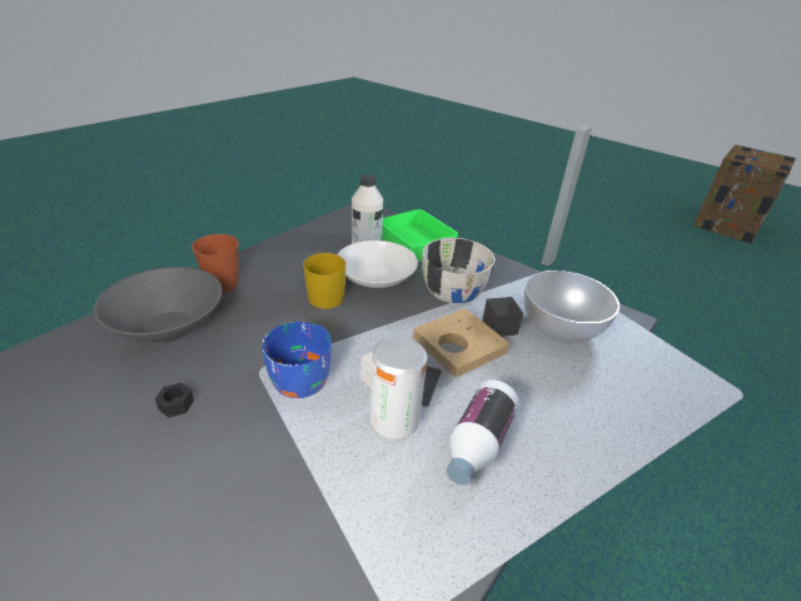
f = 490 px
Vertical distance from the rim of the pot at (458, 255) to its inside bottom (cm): 6.7
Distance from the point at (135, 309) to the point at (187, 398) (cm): 22.6
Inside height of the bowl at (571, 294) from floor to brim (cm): 7.2
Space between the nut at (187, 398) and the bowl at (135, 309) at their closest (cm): 7.6
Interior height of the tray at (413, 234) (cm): 3.1
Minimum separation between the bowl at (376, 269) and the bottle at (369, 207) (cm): 1.8
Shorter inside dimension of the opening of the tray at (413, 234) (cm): 11.2
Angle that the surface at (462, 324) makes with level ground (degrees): 1
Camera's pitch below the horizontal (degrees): 36
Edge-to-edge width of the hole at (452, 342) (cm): 4.7
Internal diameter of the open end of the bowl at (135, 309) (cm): 17.0
